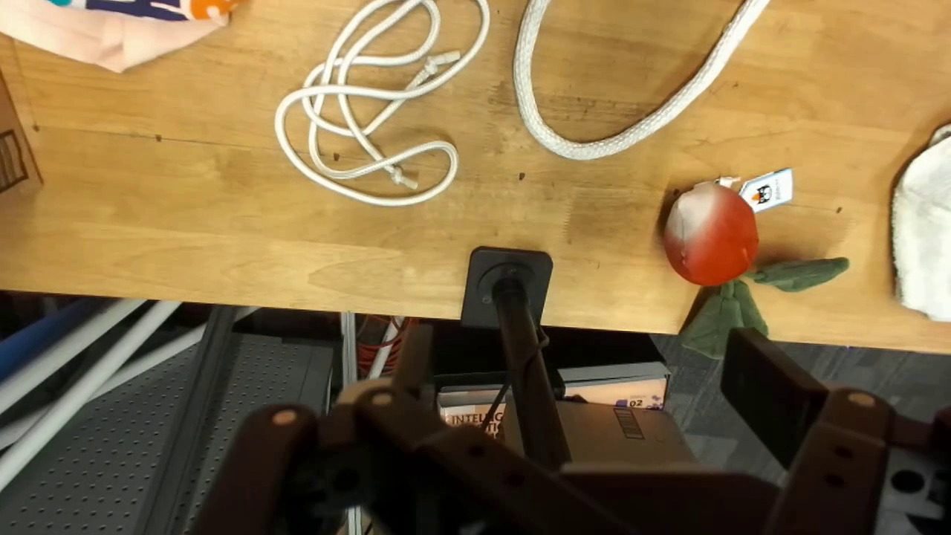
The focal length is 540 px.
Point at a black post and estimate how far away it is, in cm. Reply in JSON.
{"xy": [539, 424], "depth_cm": 34.6}
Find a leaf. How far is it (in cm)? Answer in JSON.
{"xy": [790, 276], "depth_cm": 50.1}
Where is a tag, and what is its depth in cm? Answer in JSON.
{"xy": [767, 190], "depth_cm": 48.8}
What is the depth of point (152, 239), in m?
0.464
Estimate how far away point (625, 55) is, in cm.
42.2
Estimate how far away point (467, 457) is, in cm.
9.0
